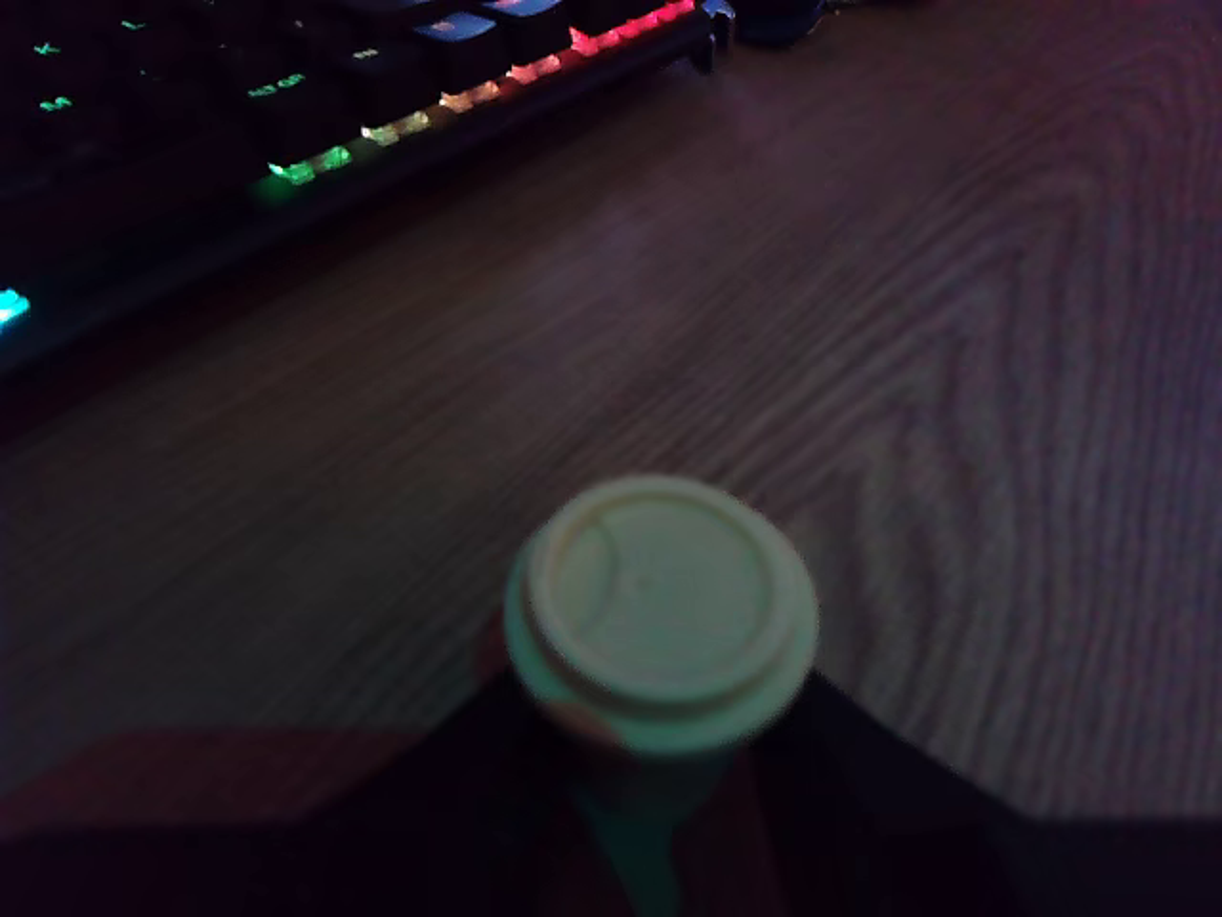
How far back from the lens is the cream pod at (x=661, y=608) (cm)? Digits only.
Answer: 9.7
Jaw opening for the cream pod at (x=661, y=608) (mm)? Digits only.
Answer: 35
